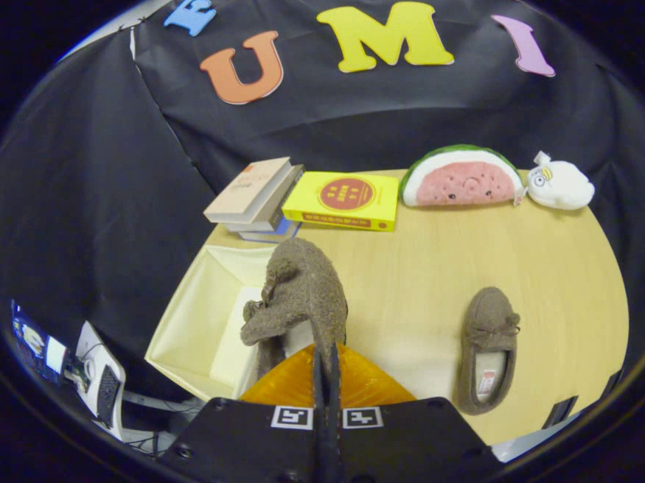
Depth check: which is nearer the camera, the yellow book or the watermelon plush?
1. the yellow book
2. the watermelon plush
2
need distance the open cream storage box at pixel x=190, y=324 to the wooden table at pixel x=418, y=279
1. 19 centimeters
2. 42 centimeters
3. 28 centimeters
2
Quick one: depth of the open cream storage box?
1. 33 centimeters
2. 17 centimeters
1
